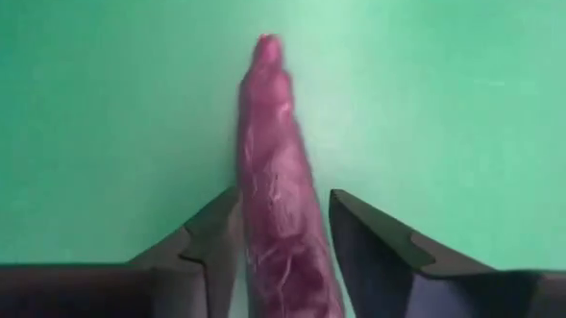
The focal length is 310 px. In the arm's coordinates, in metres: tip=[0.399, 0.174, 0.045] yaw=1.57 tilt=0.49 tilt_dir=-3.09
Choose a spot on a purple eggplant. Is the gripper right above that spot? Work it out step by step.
Purple eggplant: at (293, 287)
Spot straight below the gripper: (289, 198)
Offset right in the picture ~ 0.001 m
Offset up in the picture ~ -0.030 m
Picture right, in the arm's axes = (cos(yaw), sin(yaw)) = (cos(1.57), sin(1.57)) = (0.001, 1.000)
Picture up, in the arm's axes = (-sin(yaw), cos(yaw)) = (-1.000, 0.001)
Move = offset right * picture right + offset up * picture up = 0.001 * (0.001, 1.000) + (-0.030) * (-1.000, 0.001) = (0.030, 0.001) m
Goal = tip + move = (0.399, 0.174) + (0.030, 0.001) = (0.429, 0.175) m
Length of the move = sqrt(0.030**2 + 0.001**2) = 0.030 m
Lined up (within 0.02 m)? 0.030 >= 0.02, so no
